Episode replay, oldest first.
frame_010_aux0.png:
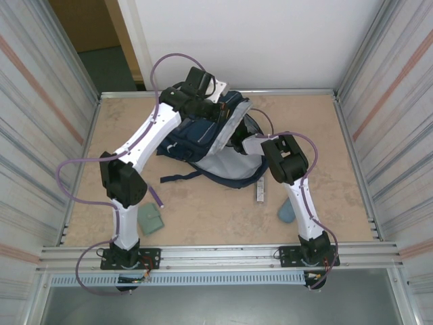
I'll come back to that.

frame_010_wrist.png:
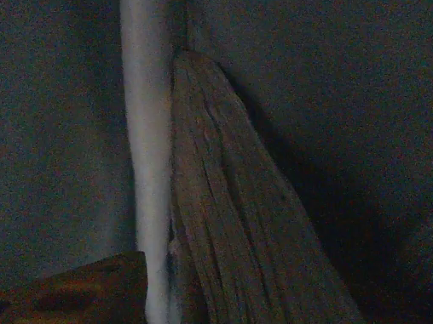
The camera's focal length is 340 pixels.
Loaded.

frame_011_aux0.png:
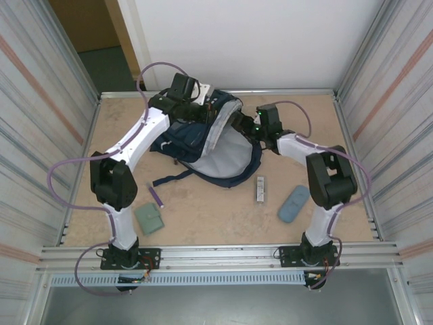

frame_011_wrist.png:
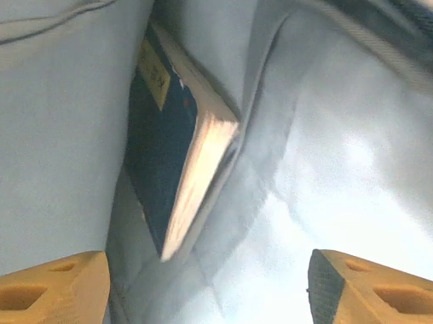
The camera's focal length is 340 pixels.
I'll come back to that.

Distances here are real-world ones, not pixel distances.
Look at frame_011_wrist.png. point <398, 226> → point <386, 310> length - 0.113 m
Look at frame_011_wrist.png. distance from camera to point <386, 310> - 0.065 m
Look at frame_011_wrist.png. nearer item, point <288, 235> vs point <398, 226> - point <398, 226>
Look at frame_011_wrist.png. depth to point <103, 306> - 0.093 m
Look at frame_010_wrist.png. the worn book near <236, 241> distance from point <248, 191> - 0.011 m
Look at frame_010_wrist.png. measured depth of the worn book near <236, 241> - 0.069 m
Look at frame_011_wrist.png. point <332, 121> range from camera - 0.185 m
